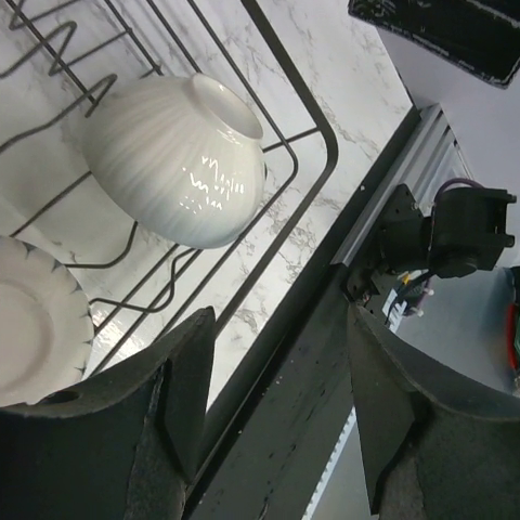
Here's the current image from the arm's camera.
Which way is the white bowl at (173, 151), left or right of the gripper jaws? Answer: From the hand's current position, the white bowl at (173, 151) is to the left.
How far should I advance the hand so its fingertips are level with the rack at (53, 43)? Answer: Measured along the approach axis, the fingertips are short of the rack at (53, 43) by 22.2 cm.
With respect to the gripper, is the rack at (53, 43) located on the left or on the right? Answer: Relative to my fingers, the rack at (53, 43) is on my left.
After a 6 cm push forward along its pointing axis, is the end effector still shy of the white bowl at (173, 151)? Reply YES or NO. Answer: YES
